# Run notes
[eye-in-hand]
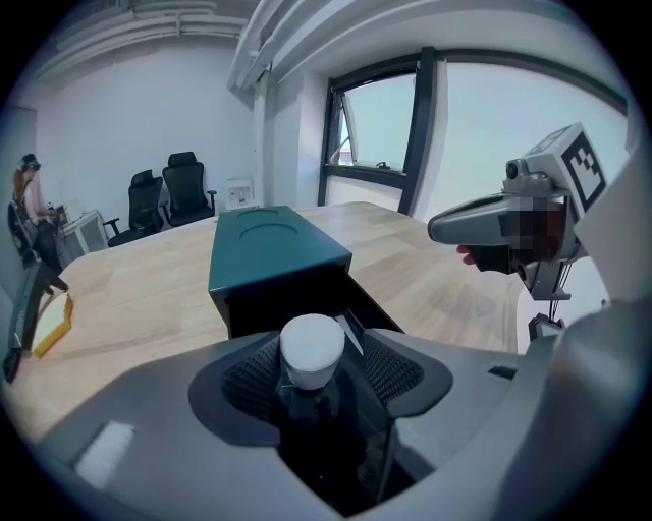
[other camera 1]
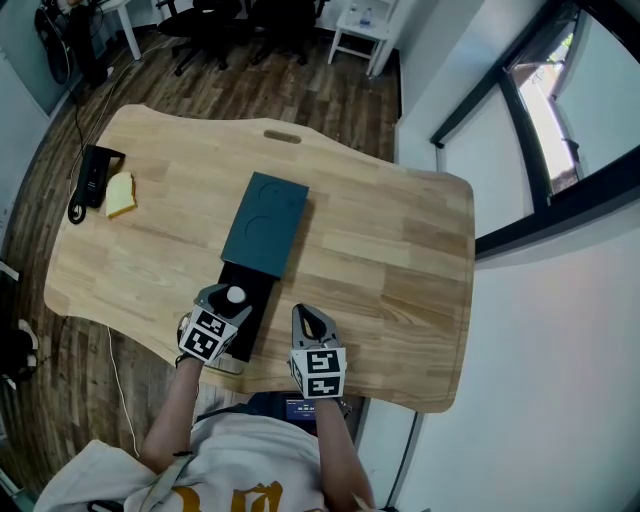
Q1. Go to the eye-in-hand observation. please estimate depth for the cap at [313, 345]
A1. 94 mm

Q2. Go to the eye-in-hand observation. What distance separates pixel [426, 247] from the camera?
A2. 388 mm

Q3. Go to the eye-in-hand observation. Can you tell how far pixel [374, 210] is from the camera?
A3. 689 mm

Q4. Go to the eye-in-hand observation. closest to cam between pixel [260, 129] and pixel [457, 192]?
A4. pixel [457, 192]

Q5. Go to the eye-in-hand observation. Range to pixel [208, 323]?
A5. 154 mm

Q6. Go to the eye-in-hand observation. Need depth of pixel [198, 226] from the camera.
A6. 391 mm

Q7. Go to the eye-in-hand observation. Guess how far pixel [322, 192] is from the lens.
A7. 1552 mm

